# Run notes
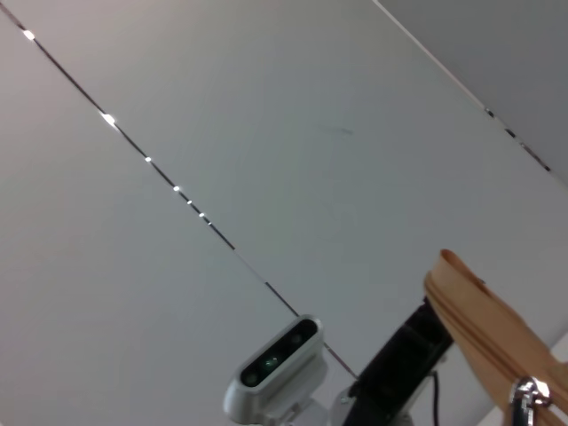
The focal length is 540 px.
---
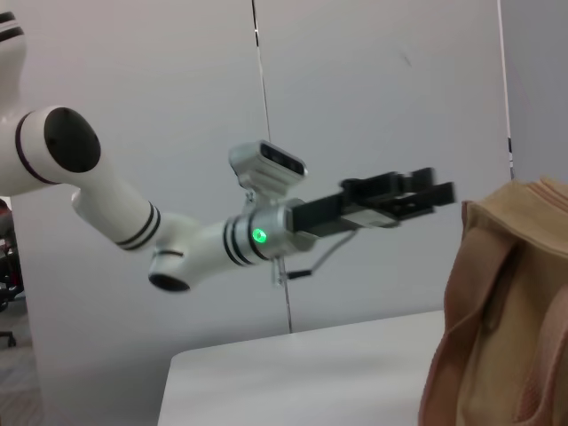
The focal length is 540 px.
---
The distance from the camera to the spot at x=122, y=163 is 849 millimeters.
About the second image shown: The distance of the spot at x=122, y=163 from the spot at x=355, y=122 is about 381 millimeters.
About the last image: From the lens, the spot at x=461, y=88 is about 914 millimeters away.
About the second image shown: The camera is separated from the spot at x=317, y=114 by 885 millimeters.
